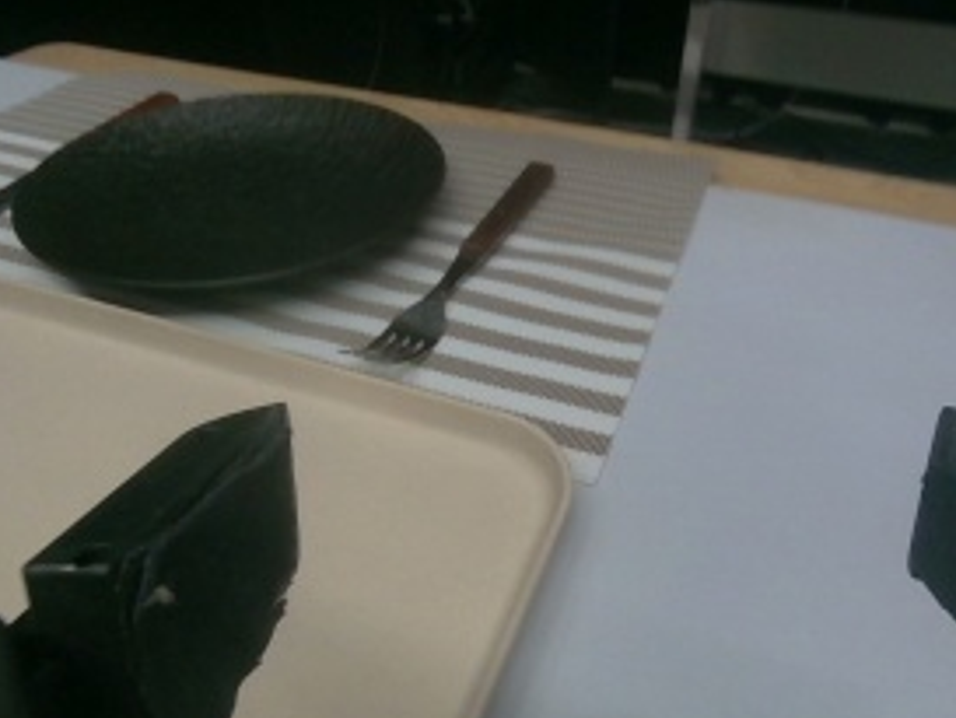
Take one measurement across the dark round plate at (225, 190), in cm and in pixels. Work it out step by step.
Actual size ~ 20.4 cm
Edge pixels: (19, 190), (435, 190)
Apparent size = 435 - 19 = 416 px
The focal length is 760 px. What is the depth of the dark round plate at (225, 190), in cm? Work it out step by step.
Distance = focal length * actual size / apparent size = 760 * 20.4 / 416 = 37.3 cm
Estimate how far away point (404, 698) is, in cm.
20.7
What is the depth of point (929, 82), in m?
1.52
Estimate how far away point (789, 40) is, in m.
1.58
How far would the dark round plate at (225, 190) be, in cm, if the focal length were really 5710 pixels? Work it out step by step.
Distance = focal length * actual size / apparent size = 5710 * 20.4 / 416 = 280.0 cm
